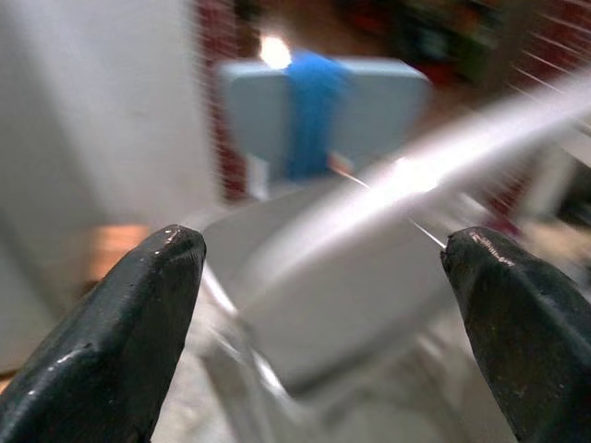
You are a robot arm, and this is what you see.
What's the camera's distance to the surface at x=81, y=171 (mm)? About 851 millimetres.
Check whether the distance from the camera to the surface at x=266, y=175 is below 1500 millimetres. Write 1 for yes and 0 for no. 1
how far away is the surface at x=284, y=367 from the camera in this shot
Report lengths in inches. About 17.8 inches.
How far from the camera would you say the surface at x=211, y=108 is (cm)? About 83.3 centimetres.
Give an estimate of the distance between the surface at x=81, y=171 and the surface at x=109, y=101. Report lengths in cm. About 17.2 centimetres.
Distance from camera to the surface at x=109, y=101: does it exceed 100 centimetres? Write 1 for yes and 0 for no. 0
